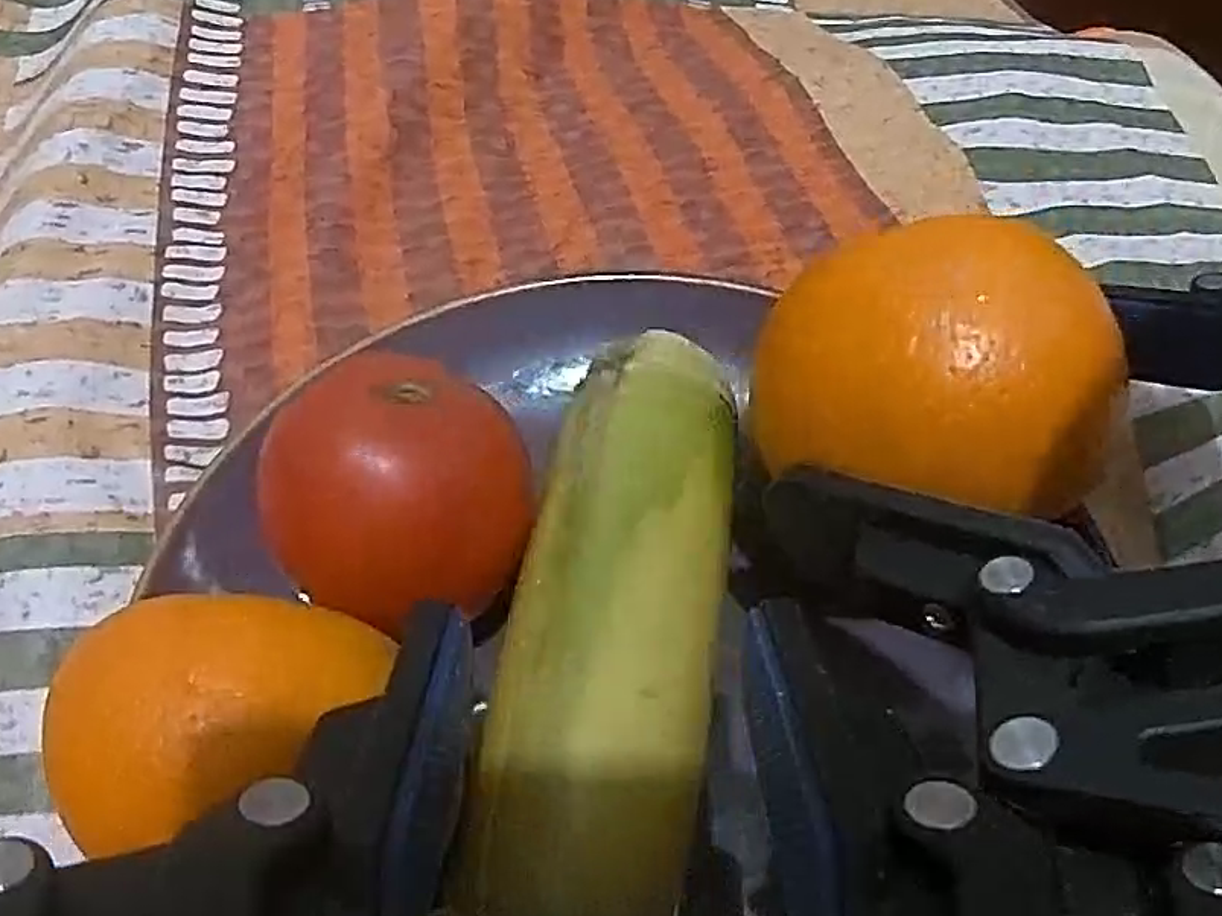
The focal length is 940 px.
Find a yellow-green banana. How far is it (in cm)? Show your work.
Pixel: (611, 626)
Opposite edges: (499, 635), (714, 685)
Span in pixels = √((714 - 499)² + (685 - 635)²) = 221 px
True span ≈ 3.5 cm
Distance from the camera = focal length · true span / span in pixels = 940 · 3.5 / 221 = 14.9 cm
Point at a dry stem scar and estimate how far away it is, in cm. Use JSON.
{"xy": [405, 390], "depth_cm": 15.5}
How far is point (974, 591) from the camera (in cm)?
10.8
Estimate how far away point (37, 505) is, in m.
0.163
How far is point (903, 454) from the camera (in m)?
0.134
